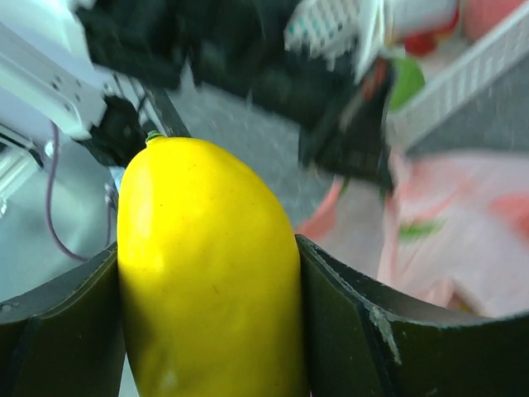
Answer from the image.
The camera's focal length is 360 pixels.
Suppose the lens is sharp at the distance of the green apple. Is the yellow fruit at pixel (208,260) blurry from being behind the focus or in front of the focus?
Answer: in front of the focus
Imagine looking back at the camera from the far side of the scene. Would the green apple be on your right or left compared to the yellow fruit at pixel (208,260)?
Answer: left
If the picture were reflected across its vertical centre line, is the yellow fruit at pixel (208,260) then to the right or left of the green apple?
Answer: right
Sweeping your gaze down the frame from its upper edge, which would you notice first, the yellow fruit at pixel (208,260) or the green apple?
Answer: the green apple
After applying np.flipud to the image, which would appear higher, the yellow fruit at pixel (208,260) or the green apple?
Answer: the yellow fruit
